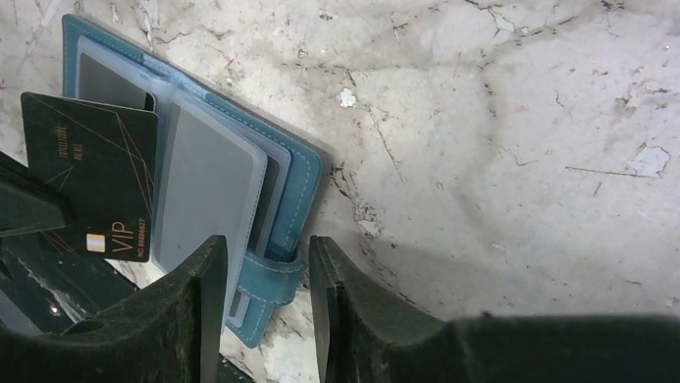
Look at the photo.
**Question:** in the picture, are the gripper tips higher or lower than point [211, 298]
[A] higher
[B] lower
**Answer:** A

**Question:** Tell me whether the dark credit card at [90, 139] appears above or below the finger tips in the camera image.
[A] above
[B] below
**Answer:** A

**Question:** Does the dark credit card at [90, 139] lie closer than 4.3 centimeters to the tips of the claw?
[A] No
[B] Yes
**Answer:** A

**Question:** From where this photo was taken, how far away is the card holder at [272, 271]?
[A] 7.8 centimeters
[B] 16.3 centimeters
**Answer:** B

